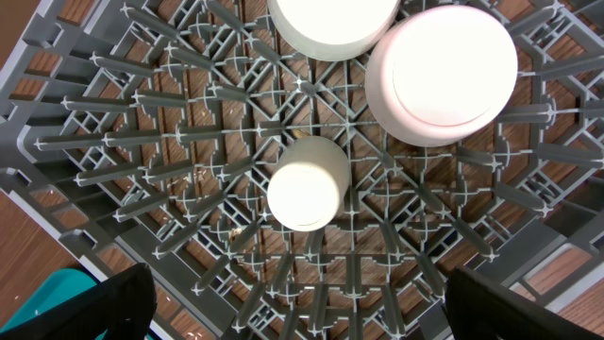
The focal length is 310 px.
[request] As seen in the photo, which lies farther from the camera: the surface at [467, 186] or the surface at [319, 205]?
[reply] surface at [467, 186]
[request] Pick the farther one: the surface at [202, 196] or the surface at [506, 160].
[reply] surface at [202, 196]
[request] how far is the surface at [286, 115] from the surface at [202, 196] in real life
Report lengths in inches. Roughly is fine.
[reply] 6
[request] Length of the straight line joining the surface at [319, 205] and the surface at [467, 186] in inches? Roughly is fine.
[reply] 7
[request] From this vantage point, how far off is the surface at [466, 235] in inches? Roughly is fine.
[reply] 11
